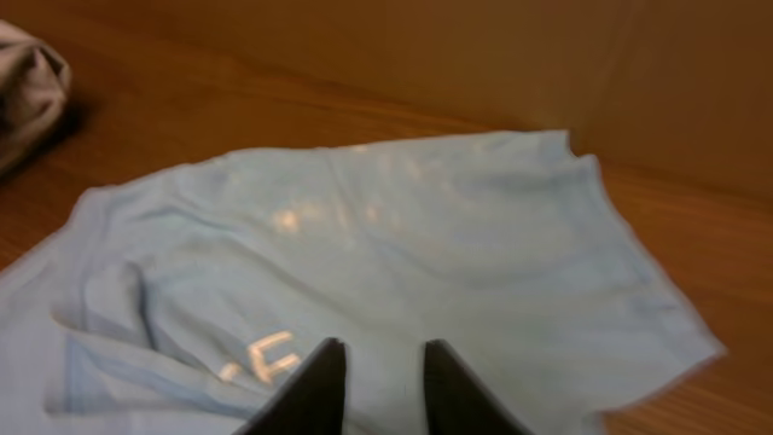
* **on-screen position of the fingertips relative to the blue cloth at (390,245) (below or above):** below
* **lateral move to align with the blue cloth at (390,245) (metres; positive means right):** 0.004
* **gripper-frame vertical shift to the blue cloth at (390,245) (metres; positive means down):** 0.040
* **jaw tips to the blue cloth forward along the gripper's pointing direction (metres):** 0.131
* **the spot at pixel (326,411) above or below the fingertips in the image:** below
